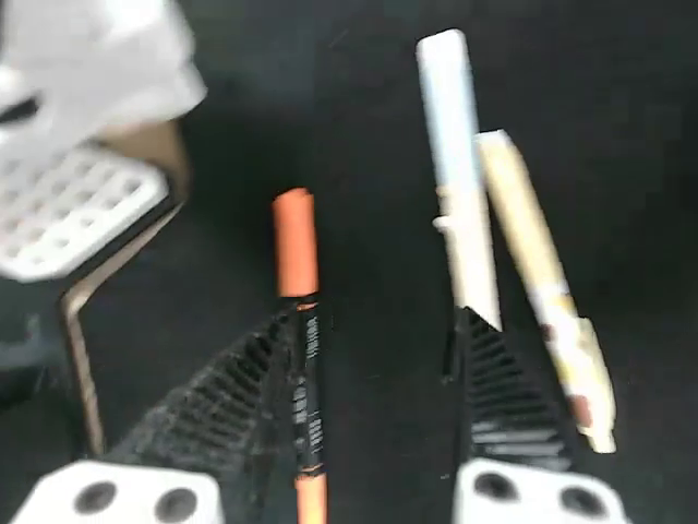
I need to know if the orange pen seen at [295, 245] is closer than 8.3 cm to the camera.
1: Yes
2: No
-> 2
What's the camera's distance to the yellow pen seen at [541, 283]?
1: 21.1 cm
2: 2.8 cm
3: 5.5 cm
4: 10.8 cm
-> 1
depth from camera for the spot at [542, 109]
1: 14.1 cm
2: 22.0 cm
-> 2
I want to know how far the white pen seen at [453, 164] is from the camera.
1: 92.2 cm
2: 44.2 cm
3: 192.2 cm
4: 21.2 cm
-> 4
The spot at [552, 284]: less than 35 cm from camera?
1: Yes
2: No
-> 1
Depth estimate for the spot at [496, 153], please.
1: 14.8 cm
2: 21.3 cm
-> 2
How far is the spot at [389, 95] from me, looking through this camera?
1: 52.4 cm
2: 33.3 cm
3: 21.2 cm
4: 13.4 cm
-> 3
How much distance separates the camera from the spot at [28, 352]?
1: 74.2 cm
2: 19.4 cm
3: 38.0 cm
4: 9.9 cm
-> 2
